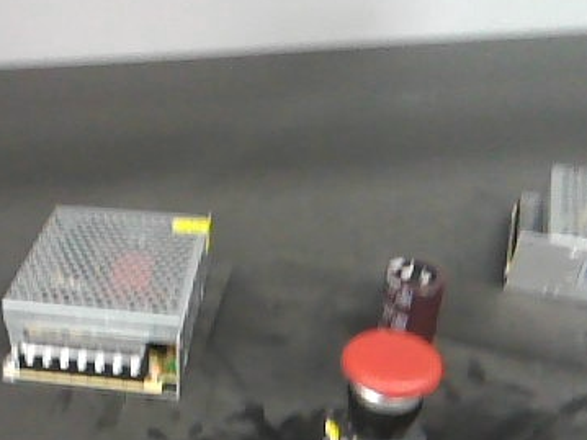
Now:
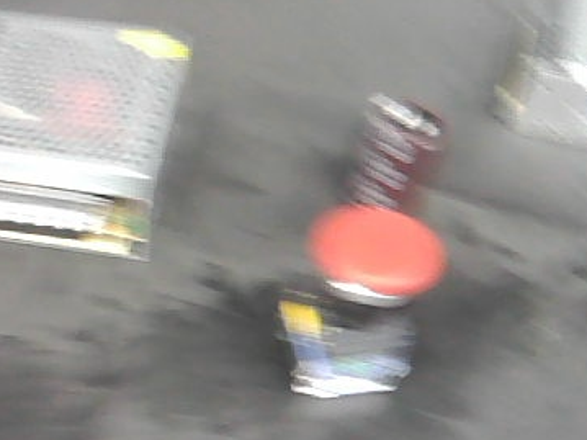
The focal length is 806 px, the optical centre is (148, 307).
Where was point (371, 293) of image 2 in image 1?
[382, 398]
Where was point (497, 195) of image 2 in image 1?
[504, 343]
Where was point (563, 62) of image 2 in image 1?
[547, 230]
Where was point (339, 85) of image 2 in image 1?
[352, 259]
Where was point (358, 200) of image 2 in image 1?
hidden
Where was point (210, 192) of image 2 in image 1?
[241, 344]
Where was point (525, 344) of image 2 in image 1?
out of view
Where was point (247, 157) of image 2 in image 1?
[274, 316]
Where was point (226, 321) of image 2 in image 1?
out of view
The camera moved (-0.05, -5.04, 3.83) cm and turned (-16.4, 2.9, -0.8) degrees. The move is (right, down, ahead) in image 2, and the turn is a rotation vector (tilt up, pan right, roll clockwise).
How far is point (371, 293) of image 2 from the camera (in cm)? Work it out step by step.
In image 1: (382, 398)
Lens distortion: small
Corrected for the turn = (382, 398) rotated by (16.4, -2.9, 0.8) degrees = (340, 169)
Shift in y = 169 − 293 = -124 px
Pixels from centre = 169 − 307 = -138 px
Depth = (focal length × move down − pixels from centre × move ahead) ÷ shift = (806 × (-5.04) − (-138) × 3.83) ÷ (-124) = (-4062.24 − (-528.54)) ÷ (-124) = -3533.7 ÷ (-124) = 28.5 cm
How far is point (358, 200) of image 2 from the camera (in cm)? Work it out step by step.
In image 1: hidden, so can't triangulate
Depth ≈ 39.8 cm
